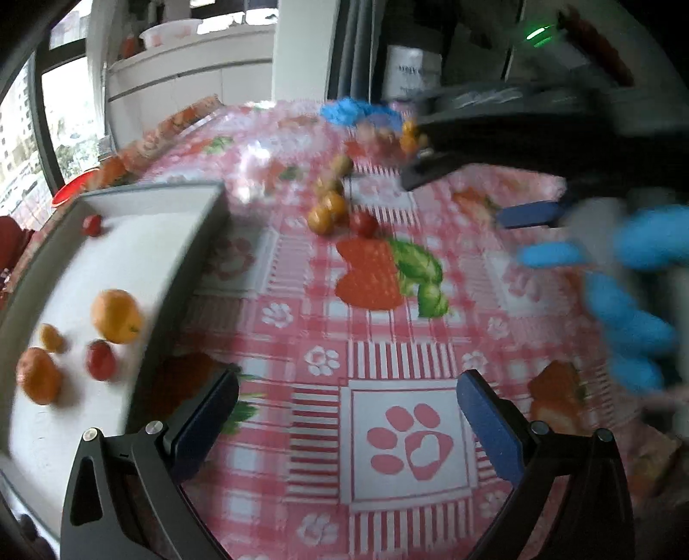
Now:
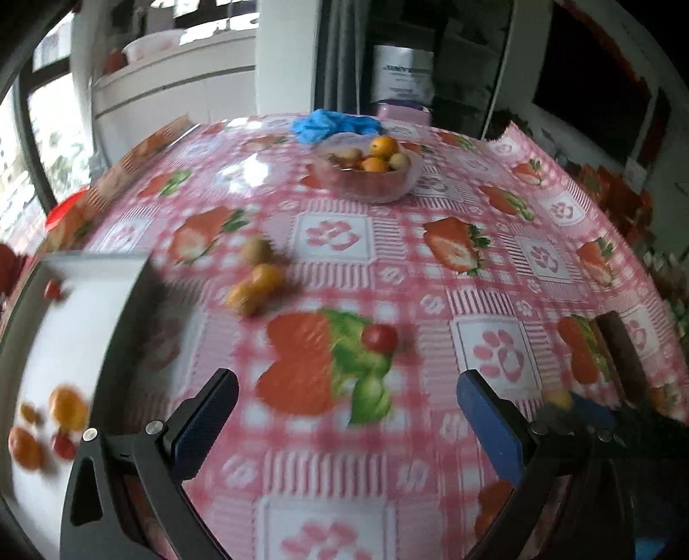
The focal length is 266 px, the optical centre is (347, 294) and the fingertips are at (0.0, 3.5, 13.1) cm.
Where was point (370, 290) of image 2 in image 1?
[417, 227]
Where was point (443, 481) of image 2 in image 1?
[498, 370]
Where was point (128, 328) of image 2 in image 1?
[201, 241]
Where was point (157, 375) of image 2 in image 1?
[229, 282]
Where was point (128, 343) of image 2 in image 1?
[198, 255]
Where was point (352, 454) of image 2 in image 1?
[424, 342]
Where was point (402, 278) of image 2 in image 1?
[440, 223]
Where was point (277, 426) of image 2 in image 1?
[357, 318]
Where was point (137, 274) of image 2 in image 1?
[211, 196]
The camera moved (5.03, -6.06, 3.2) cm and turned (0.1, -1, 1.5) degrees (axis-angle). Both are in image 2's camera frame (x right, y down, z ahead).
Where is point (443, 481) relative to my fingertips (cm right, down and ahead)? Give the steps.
Same point in image 1: (498, 370)
Lens distortion: too large to triangulate
Estimated depth ≈ 12.0 cm
Right of the camera ≈ 5.6 cm
Down from the camera ≈ 10.9 cm
From the fingertips = (right, down, depth) − fingertips = (5.6, 10.9, 12.0) − (0.0, 3.5, 13.1) = (5.6, 7.4, -1.1) cm
Between the fingers? no
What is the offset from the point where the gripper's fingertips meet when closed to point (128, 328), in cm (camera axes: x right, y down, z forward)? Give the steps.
Same point in image 1: (201, 241)
Lens distortion: too large to triangulate
Estimated depth ≈ 13.6 cm
Right of the camera ≈ -15.1 cm
Down from the camera ≈ 2.3 cm
From the fingertips = (right, down, depth) − fingertips = (-15.1, 2.3, 13.6) − (0.0, 3.5, 13.1) = (-15.1, -1.2, 0.5) cm
Between the fingers? no
